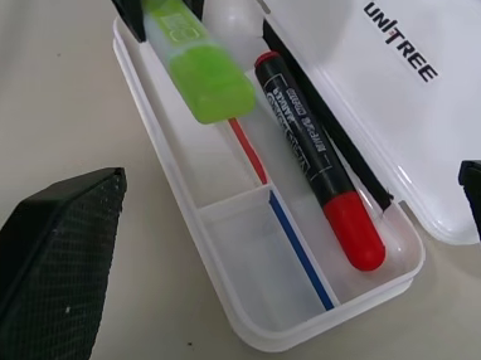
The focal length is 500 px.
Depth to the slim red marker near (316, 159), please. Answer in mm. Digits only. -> 232
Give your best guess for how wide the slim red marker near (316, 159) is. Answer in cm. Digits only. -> 1.7
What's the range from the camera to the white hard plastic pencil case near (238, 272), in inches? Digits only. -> 8.5
